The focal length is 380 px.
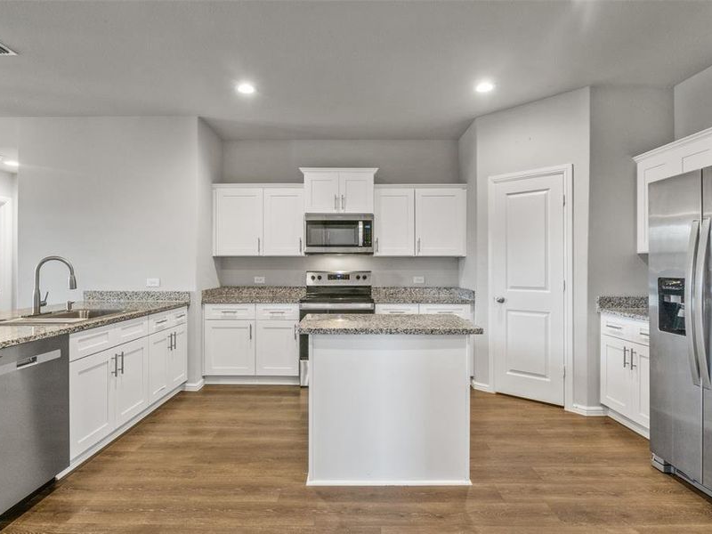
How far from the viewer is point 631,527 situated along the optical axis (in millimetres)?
1919

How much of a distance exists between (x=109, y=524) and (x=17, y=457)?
1.90 feet

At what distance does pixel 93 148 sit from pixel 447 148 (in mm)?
4026

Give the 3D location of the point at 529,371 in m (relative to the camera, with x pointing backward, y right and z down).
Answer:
(-3.66, 1.65, 1.00)

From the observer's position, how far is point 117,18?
2.30 m

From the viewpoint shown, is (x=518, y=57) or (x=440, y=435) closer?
(x=440, y=435)

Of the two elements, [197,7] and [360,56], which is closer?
[197,7]

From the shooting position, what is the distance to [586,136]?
335cm

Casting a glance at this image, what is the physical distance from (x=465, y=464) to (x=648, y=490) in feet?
3.46

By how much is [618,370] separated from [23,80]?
541 centimetres

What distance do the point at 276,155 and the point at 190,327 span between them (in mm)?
2356

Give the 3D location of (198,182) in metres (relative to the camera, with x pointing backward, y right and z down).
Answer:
(-3.98, -1.67, -0.90)

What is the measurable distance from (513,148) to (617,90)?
92cm

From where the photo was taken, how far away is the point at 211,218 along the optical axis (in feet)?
14.4

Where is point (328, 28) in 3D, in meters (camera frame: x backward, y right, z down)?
(-2.44, -0.18, -1.54)

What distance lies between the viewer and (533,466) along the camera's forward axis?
8.09 ft

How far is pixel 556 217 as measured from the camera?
11.5ft

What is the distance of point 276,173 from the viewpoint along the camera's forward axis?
4823 millimetres

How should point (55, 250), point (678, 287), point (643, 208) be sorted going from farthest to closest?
point (55, 250) > point (643, 208) > point (678, 287)

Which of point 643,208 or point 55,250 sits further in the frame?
point 55,250

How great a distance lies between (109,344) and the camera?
264 cm

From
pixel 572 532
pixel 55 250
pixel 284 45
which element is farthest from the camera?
pixel 55 250

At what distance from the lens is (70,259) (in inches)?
153
